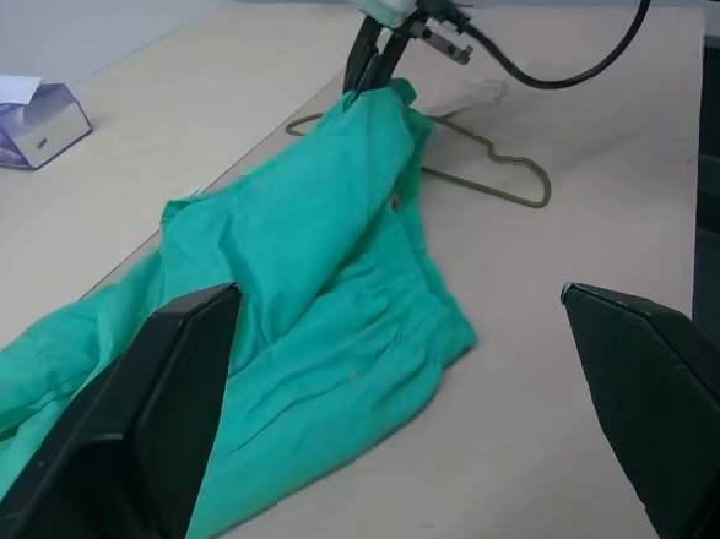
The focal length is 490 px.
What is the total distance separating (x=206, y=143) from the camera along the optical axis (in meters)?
0.49

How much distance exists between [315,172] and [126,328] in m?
0.15

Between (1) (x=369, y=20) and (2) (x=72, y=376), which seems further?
(1) (x=369, y=20)

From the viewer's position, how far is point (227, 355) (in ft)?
0.30

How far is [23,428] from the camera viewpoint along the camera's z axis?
0.25 m

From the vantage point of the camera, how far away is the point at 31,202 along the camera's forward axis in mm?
452

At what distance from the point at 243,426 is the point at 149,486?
0.591 feet

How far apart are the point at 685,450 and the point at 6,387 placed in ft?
1.02

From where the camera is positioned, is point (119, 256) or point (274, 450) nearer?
point (274, 450)

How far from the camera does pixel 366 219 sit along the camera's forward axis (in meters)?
0.30

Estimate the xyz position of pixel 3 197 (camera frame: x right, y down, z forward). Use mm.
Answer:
(-356, -72, 467)

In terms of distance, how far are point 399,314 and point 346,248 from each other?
0.05 meters

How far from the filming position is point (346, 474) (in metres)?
0.22

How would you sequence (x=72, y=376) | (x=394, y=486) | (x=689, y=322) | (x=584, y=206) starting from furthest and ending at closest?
(x=584, y=206), (x=72, y=376), (x=394, y=486), (x=689, y=322)

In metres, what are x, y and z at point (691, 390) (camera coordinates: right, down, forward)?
(0.046, 0.017, 0.065)

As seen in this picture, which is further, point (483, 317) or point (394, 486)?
point (483, 317)

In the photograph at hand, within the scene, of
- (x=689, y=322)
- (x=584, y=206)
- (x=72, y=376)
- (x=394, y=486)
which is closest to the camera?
(x=689, y=322)

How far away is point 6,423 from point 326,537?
0.19 meters

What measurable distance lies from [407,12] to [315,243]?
0.515 feet

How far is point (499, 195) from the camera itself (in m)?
0.35

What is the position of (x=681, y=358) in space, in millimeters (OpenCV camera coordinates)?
(46, 13, 68)

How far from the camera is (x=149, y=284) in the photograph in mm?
304

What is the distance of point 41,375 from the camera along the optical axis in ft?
0.85
